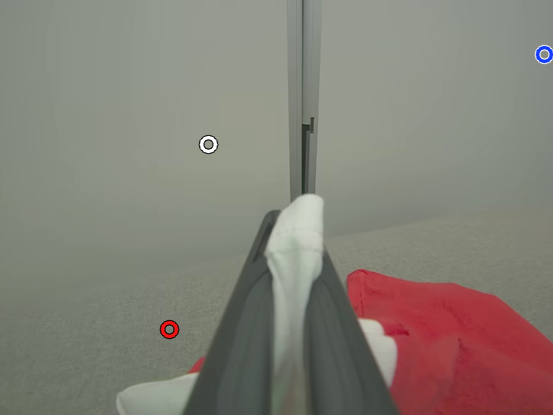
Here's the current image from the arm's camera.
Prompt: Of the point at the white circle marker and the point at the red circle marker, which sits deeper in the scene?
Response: point at the white circle marker

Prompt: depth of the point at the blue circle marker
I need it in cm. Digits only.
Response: 65.6

